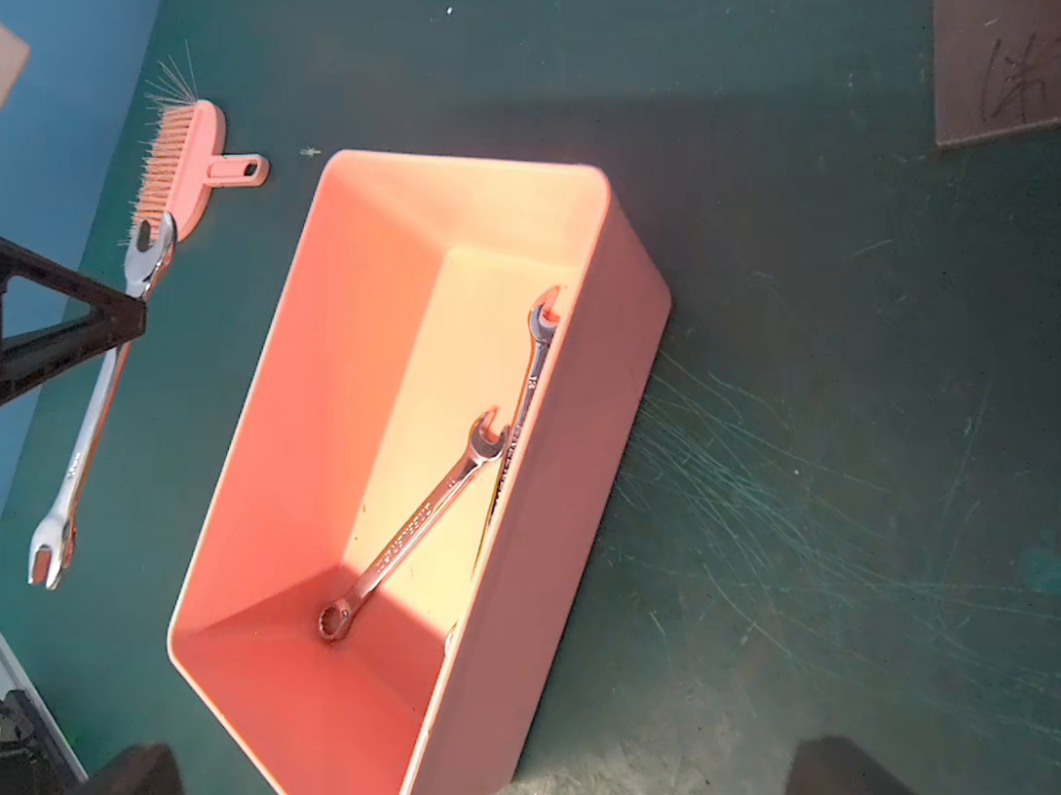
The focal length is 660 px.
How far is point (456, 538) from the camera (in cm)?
32.1
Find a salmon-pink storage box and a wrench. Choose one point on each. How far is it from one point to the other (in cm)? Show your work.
Salmon-pink storage box: pixel (380, 723), depth ≈ 30.5 cm
Wrench: pixel (483, 442), depth ≈ 31.8 cm
Difference across the image ≈ 13.1 cm
Depth difference = 31.8 − 30.5 = 1.3 cm
Straight-line distance = √(difference across the image² + depth difference²) = √(13.1² + 1.3²) = 13.2 cm
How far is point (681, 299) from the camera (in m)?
0.275
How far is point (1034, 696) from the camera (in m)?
0.186
